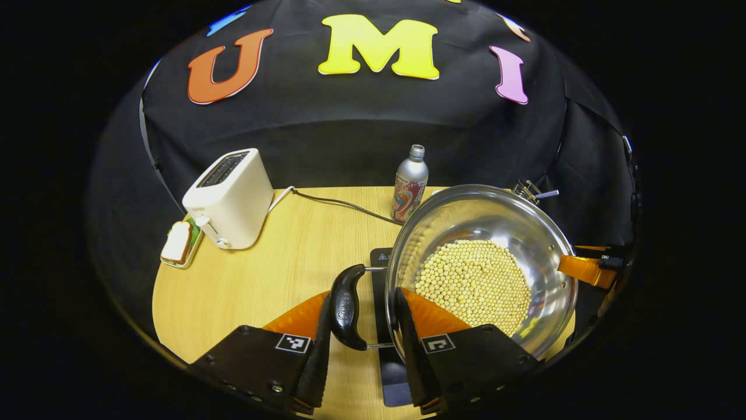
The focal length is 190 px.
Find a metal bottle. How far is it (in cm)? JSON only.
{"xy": [410, 184], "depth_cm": 32.9}
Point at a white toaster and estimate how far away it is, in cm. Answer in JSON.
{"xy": [230, 198], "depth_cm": 25.4}
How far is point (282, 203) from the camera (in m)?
0.44
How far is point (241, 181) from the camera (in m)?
0.29
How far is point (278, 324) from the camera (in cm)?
8.1
